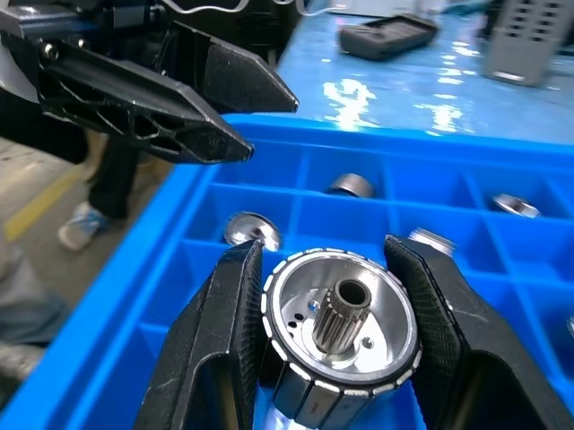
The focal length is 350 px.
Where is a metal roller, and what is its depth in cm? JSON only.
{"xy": [341, 333], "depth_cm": 7.2}
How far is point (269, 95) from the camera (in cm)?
16.4
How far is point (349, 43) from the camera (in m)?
0.570
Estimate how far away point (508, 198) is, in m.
0.233
